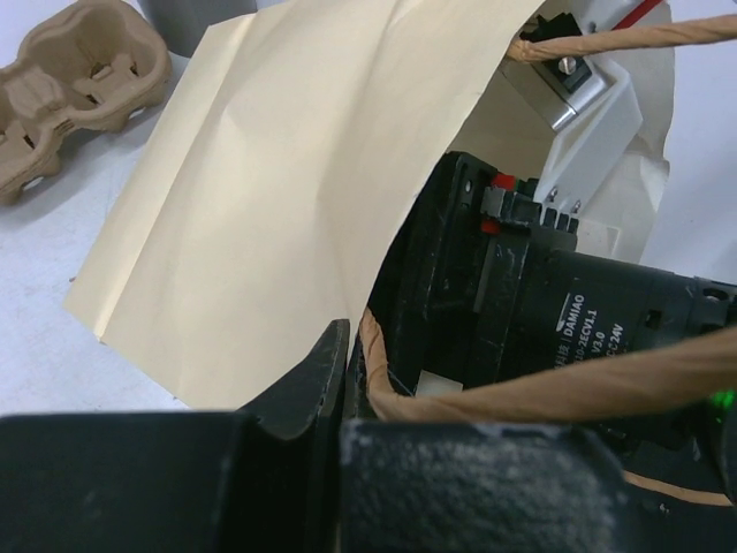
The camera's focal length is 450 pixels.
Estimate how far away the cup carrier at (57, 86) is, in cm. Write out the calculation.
Real size ≈ 9.1 cm
Opposite edges: (24, 38), (87, 130)
Size in the image = √((87 − 24)² + (130 − 38)²) = 112 px
Depth = focal length × real size ÷ size in the image = 450 × 9.1 ÷ 112 = 36.6 cm
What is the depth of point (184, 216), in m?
0.226
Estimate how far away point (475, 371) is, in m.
0.151
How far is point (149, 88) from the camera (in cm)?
36.4
